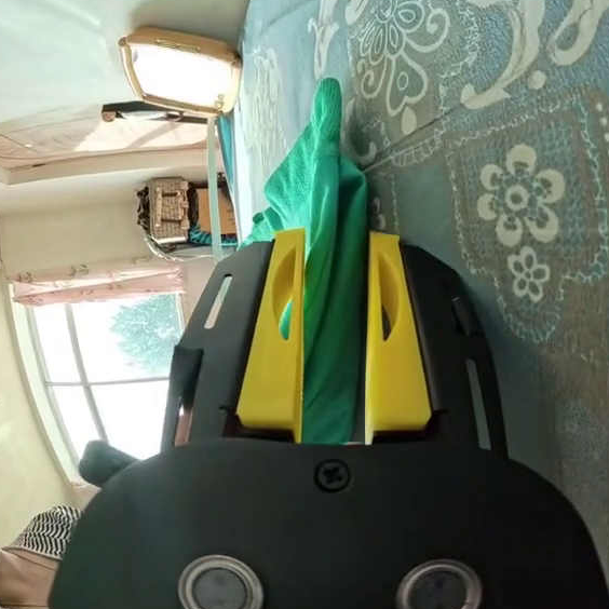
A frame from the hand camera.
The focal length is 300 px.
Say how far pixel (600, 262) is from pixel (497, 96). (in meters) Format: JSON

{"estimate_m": 0.071}

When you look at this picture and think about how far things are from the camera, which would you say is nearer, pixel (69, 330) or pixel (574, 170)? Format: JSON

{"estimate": "pixel (574, 170)"}

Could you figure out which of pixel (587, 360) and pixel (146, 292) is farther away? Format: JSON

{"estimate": "pixel (146, 292)"}

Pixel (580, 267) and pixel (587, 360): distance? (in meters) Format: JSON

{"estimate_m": 0.030}

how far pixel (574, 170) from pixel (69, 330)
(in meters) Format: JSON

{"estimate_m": 4.023}

